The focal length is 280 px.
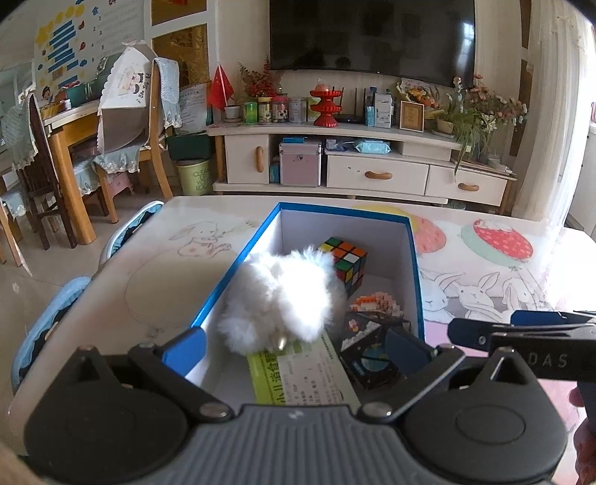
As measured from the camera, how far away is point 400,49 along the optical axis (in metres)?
1.12

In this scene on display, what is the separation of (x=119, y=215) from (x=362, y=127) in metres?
1.53

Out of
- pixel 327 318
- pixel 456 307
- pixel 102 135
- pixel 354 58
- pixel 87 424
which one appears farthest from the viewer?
pixel 354 58

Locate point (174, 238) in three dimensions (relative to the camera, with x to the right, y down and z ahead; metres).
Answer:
(-0.211, -0.043, 0.448)

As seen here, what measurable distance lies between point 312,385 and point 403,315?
118mm

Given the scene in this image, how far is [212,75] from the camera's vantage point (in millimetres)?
1332

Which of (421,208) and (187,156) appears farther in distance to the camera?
(187,156)

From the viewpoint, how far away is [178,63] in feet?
4.42

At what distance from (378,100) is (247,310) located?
1.43m

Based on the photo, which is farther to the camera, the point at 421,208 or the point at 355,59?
the point at 355,59

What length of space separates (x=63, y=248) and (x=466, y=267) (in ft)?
6.10

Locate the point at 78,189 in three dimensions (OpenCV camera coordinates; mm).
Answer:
(-1171, -396, 1121)

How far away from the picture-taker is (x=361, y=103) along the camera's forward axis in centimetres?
140.0

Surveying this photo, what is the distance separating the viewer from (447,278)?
359mm

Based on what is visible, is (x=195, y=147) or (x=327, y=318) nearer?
(x=327, y=318)

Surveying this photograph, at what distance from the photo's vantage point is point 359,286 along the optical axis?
1.108 feet

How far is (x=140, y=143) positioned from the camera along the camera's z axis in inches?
48.95

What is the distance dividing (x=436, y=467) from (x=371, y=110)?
5.021 ft

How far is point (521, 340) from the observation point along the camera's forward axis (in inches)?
3.92

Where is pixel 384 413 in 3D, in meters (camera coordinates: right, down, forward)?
(0.022, 0.037, 0.059)

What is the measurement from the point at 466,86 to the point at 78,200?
2.27 meters

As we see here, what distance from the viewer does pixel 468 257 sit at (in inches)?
15.69

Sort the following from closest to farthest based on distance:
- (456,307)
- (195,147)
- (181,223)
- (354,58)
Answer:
(456,307) < (181,223) < (354,58) < (195,147)
